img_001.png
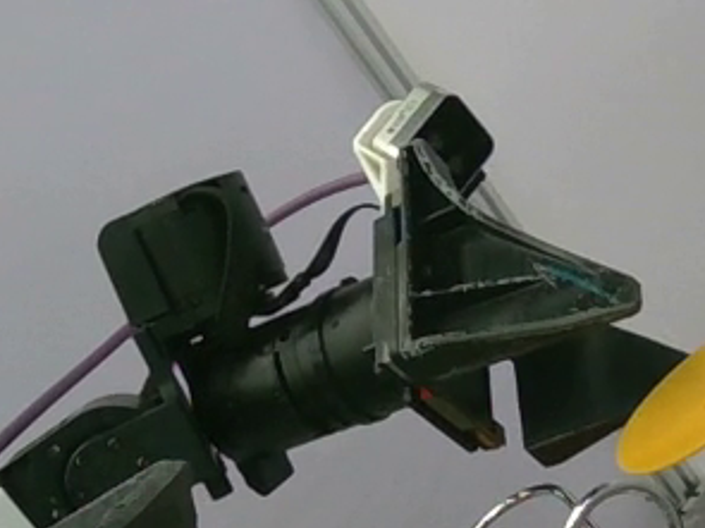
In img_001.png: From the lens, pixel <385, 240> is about 15 in away.
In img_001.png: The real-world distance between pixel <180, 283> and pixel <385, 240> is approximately 4 in.
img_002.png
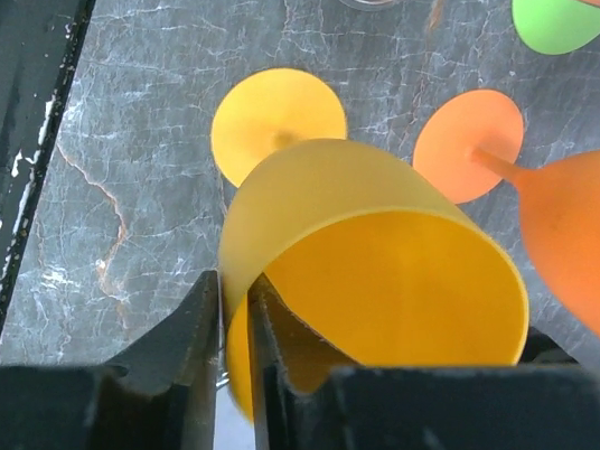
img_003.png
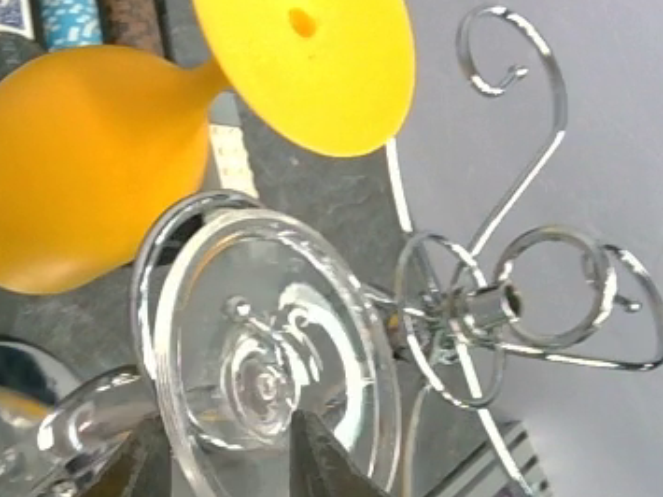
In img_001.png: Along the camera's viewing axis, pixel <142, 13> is 38 in out.
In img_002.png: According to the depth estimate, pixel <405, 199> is 5 in from the camera.
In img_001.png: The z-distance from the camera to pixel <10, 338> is 33 in.
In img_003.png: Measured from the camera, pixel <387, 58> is 9 in away.
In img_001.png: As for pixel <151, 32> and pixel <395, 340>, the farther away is pixel <151, 32>.
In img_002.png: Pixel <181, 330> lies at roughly 4 in from the camera.
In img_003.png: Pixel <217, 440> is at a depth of 6 in.
